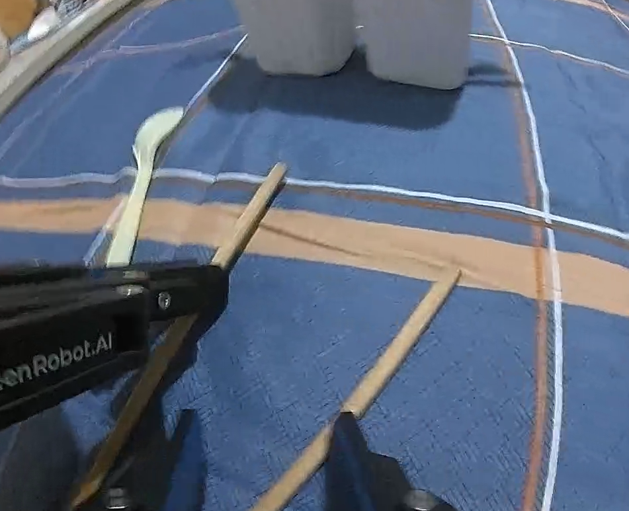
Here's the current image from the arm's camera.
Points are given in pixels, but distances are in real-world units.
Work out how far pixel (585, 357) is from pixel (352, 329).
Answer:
roughly 3.7 inches
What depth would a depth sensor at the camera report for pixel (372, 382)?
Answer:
roughly 5.2 inches
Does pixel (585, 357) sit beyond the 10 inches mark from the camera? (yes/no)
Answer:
no
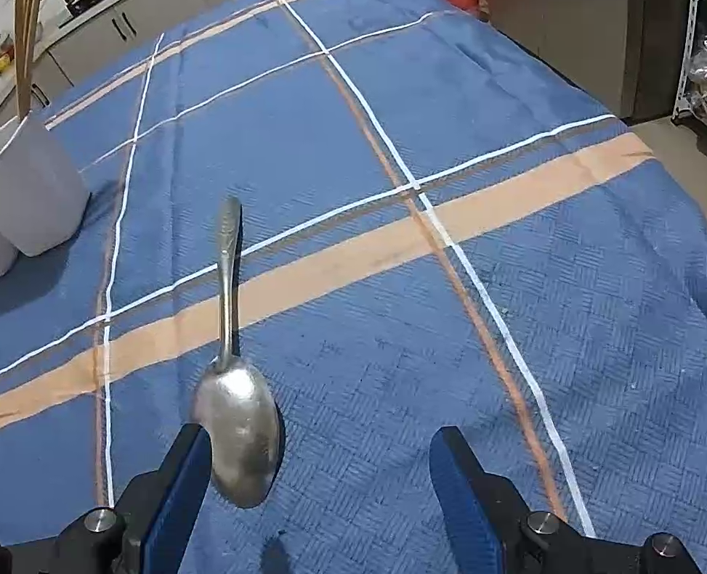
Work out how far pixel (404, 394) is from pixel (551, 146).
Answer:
roughly 6.1 inches
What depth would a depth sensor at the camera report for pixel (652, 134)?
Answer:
roughly 49.5 inches
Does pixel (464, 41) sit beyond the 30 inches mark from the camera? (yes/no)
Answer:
no
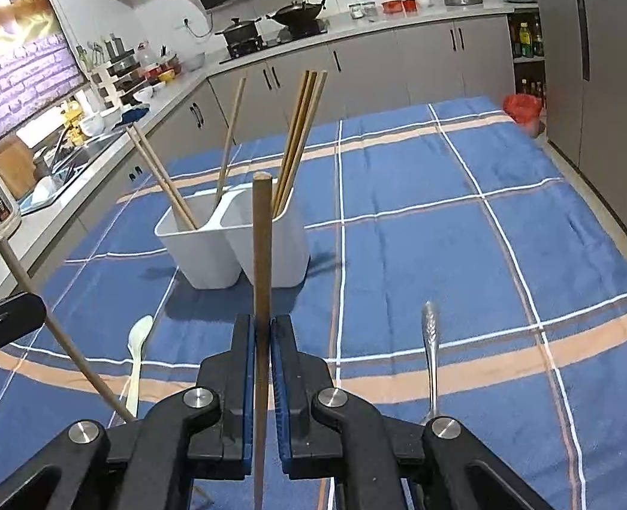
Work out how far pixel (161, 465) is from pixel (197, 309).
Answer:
roughly 14.2 inches
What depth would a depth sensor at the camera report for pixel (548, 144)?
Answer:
roughly 70.8 inches
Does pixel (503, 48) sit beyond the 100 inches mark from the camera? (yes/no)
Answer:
no
